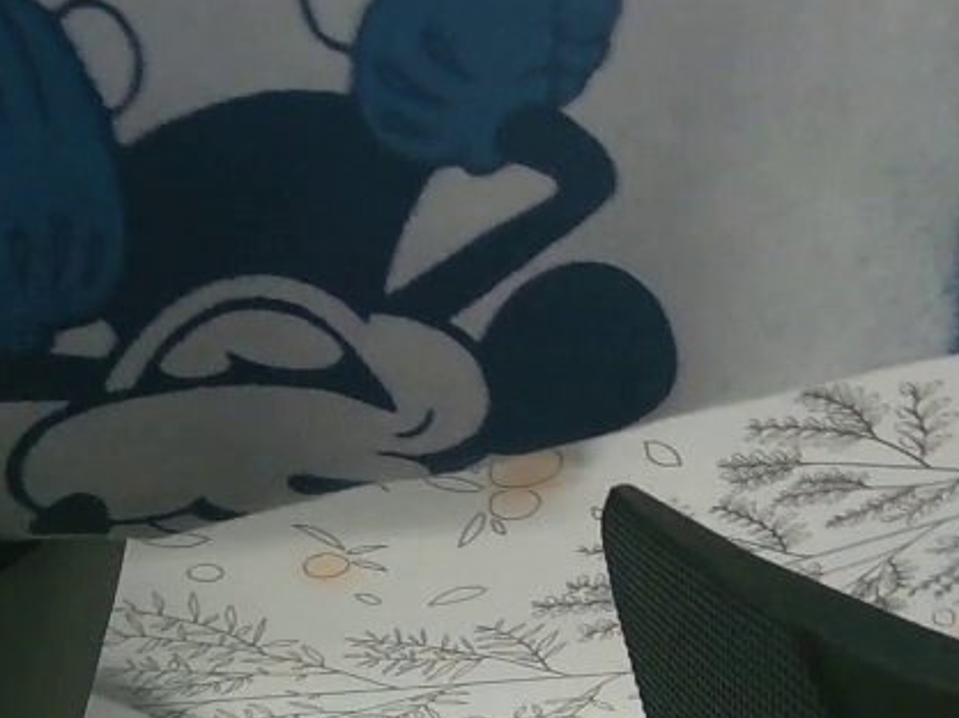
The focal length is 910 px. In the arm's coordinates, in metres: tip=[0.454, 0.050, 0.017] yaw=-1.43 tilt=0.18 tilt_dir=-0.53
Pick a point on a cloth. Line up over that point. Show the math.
Cloth: pixel (148, 185)
Spot straight below the gripper: (352, 480)
Error right in the picture ≈ -0.021 m
Error up in the picture ≈ 0.072 m
Picture right, in the arm's axes = (cos(yaw), sin(yaw)) = (cos(-1.43), sin(-1.43)) = (0.140, -0.990)
Picture up, in the arm's axes = (-sin(yaw), cos(yaw)) = (0.990, 0.140)
Move = error right * picture right + error up * picture up = -0.021 * (0.140, -0.990) + 0.072 * (0.990, 0.140) = (0.068, 0.031) m
Target = tip + move = (0.454, 0.050) + (0.068, 0.031) = (0.522, 0.081) m
Length of the move = sqrt(0.068^2 + 0.031^2) = 0.075 m
Lined up before the move (within 0.02 m)? 0.075 >= 0.02, so no
